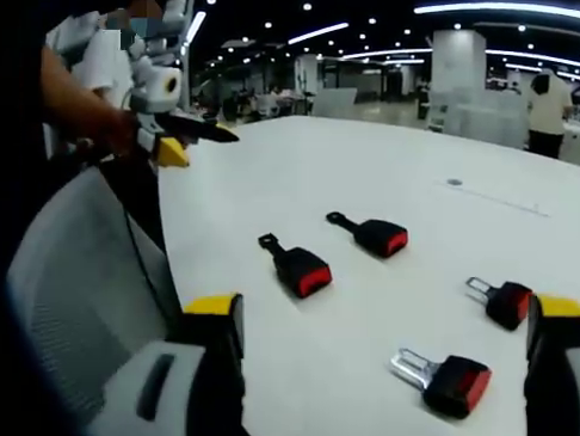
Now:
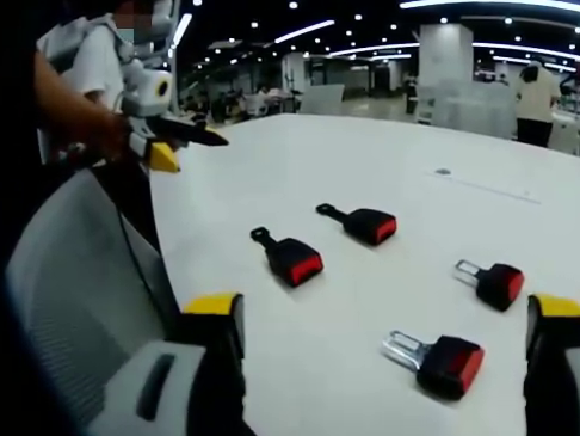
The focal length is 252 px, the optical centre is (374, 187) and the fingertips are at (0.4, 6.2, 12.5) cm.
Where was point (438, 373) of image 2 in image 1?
[445, 393]
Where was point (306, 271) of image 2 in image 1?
[314, 283]
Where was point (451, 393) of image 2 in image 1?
[457, 413]
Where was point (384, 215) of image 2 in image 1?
[395, 227]
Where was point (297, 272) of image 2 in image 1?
[305, 284]
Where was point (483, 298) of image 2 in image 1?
[493, 316]
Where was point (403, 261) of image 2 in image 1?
[413, 274]
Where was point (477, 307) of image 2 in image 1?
[486, 326]
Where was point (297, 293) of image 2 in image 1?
[305, 304]
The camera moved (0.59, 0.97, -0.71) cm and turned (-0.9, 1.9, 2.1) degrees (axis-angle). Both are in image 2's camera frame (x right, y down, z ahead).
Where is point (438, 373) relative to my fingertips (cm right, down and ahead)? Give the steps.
In image 1: (445, 393)
Lens distortion: too large to triangulate
Depth ≈ 15.1 cm
Right of the camera ≈ 4.9 cm
Down from the camera ≈ 14.4 cm
Offset = (right, down, depth) - fingertips = (4.9, 14.4, 15.1) - (0.4, 6.2, 12.5) = (4.5, 8.2, 2.6) cm
If I closed now, would that point be between the fingertips? no
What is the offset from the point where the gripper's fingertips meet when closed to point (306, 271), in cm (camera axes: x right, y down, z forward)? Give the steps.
In image 1: (314, 283)
Lens distortion: too large to triangulate
Depth ≈ 27.8 cm
Right of the camera ≈ -8.1 cm
Down from the camera ≈ 9.9 cm
Offset = (right, down, depth) - fingertips = (-8.1, 9.9, 27.8) - (0.4, 6.2, 12.5) = (-8.5, 3.7, 15.3) cm
If I closed now, would that point be between the fingertips? no
